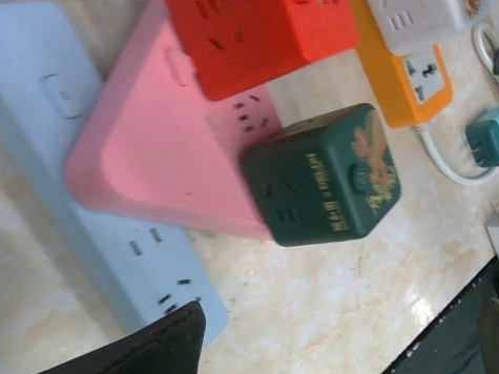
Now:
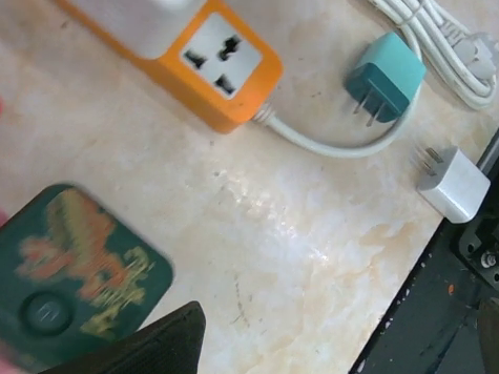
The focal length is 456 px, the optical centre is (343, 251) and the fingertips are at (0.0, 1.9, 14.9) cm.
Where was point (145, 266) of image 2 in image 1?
[394, 180]
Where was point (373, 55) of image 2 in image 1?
[495, 116]
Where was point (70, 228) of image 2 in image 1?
[373, 134]
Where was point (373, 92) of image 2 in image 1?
[488, 142]
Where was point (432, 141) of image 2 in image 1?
out of view
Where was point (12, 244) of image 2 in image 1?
[352, 126]
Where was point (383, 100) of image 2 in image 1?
[493, 149]
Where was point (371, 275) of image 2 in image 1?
[441, 277]
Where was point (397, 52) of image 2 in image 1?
out of view
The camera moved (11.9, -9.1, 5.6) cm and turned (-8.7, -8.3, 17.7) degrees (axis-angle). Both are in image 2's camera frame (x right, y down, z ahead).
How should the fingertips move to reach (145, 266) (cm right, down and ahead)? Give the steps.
Match in image 1: (394, 180)
Lens distortion: small
Without the rotation = (394, 180) rotated by (8.7, 8.3, -17.7) degrees = (428, 81)
Disparity in x = 428 − 145 = 283 px
Pixels from centre = 428 − 343 = 85 px
Depth = (focal length × move right − pixels from centre × move ahead) / disparity = (456 × 11.9 − 85 × 5.6) / 283 = (5426.4 − 476) / 283 = 4950.4 / 283 = 17.5 cm
Right of the camera = (x − centre x) × depth / focal length = (145 − 343) × 17.5 / 456 = -7.6 cm
Down from the camera = (y − centre y) × depth / focal length = (266 − 251) × 17.5 / 456 = 0.6 cm
From the fingertips = (right, down, depth) − fingertips = (-7.6, 0.6, 17.5) − (0.0, 1.9, 14.9) = (-7.6, -1.3, 2.6) cm
Between the fingers? no
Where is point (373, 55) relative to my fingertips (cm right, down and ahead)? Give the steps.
Match in image 1: (495, 116)
Lens distortion: small
Without the rotation = (495, 116) rotated by (8.7, 8.3, -17.7) degrees = (518, -30)
Disparity in x = 518 − 373 = 145 px
Pixels from centre = 518 − 343 = 175 px
Depth = (focal length × move right − pixels from centre × move ahead) / disparity = (456 × 11.9 − 175 × 5.6) / 145 = (5426.4 − 980) / 145 = 4446.4 / 145 = 30.7 cm
Right of the camera = (x − centre x) × depth / focal length = (373 − 343) × 30.7 / 456 = 2.0 cm
Down from the camera = (y − centre y) × depth / focal length = (55 − 251) × 30.7 / 456 = -13.2 cm
From the fingertips = (right, down, depth) − fingertips = (2.0, -13.2, 30.7) − (0.0, 1.9, 14.9) = (2.0, -15.1, 15.8) cm
Between the fingers? no
